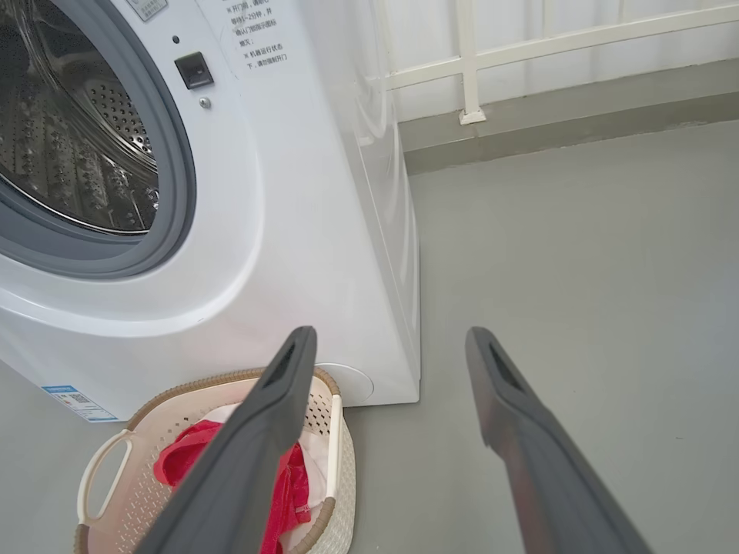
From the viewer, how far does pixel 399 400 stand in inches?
20.98

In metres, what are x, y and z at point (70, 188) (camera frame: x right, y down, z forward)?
(-0.492, -0.145, 0.635)

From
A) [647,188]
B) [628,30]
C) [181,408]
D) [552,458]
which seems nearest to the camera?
[552,458]

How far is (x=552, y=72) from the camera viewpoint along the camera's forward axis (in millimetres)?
1212

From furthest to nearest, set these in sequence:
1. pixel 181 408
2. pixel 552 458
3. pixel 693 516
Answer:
pixel 181 408, pixel 693 516, pixel 552 458

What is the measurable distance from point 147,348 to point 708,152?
121.7 cm

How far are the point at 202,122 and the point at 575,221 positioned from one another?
0.743 meters

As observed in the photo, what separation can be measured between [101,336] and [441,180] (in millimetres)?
891

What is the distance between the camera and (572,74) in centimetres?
120.9

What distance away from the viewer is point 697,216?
0.717m

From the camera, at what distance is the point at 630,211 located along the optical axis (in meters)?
0.778

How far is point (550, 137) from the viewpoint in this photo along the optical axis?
3.439 feet

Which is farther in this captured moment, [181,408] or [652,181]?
[652,181]

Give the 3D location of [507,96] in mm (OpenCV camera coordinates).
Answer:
(452, -590, 1267)

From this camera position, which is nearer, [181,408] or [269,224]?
[269,224]

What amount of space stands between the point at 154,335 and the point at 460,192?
31.41 inches

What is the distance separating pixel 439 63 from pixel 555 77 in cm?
39.7

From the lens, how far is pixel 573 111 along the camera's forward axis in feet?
3.467

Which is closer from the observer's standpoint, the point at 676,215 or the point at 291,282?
the point at 291,282

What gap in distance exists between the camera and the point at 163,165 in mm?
344

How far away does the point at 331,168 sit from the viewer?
0.313m

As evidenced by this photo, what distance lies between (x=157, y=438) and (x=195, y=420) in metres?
0.051

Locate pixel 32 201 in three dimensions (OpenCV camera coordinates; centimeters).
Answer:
(-42.7, -9.6, 48.6)
